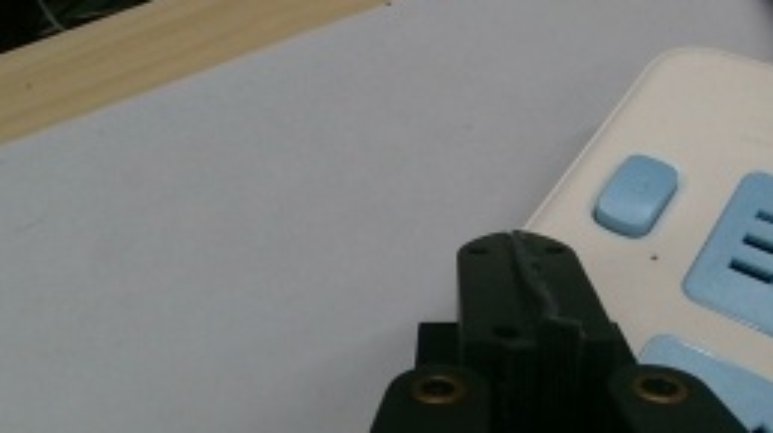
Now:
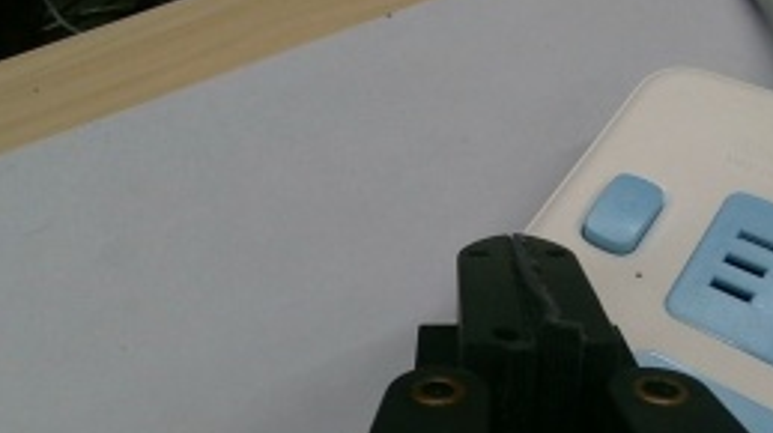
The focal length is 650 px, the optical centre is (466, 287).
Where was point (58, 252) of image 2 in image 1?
[51, 247]
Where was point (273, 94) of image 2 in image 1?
[270, 84]
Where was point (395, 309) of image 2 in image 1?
[400, 300]
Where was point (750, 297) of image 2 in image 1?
[772, 278]
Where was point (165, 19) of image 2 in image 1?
[160, 13]
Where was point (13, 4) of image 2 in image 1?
[8, 9]
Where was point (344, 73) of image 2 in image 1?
[343, 62]
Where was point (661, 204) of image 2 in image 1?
[675, 185]
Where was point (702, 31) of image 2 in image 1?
[709, 14]
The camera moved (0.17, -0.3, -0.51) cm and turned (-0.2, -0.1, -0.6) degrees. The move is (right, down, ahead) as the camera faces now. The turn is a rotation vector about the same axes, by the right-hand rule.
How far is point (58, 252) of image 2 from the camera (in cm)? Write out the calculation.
Same point in image 1: (51, 247)
Lens distortion: small
Without the rotation = (51, 247) rotated by (0.2, 0.1, 0.6) degrees = (53, 240)
Shift in y = 240 − 252 = -12 px
Pixels from centre = 240 − 287 = -47 px
Depth = (focal length × move down − pixels from centre × move ahead) / shift = (650 × (-0.3) − (-47) × (-0.51)) / (-12) = (-195 − 23.97) / (-12) = -218.97 / (-12) = 18.2 cm
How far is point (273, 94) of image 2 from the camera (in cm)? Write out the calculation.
Same point in image 1: (270, 84)
Lens distortion: small
Without the rotation = (270, 84) rotated by (0.2, 0.1, 0.6) degrees = (273, 80)
Shift in y = 80 − 94 = -14 px
Pixels from centre = 80 − 287 = -207 px
Depth = (focal length × move down − pixels from centre × move ahead) / shift = (650 × (-0.3) − (-207) × (-0.51)) / (-14) = (-195 − 105.57) / (-14) = -300.57 / (-14) = 21.5 cm
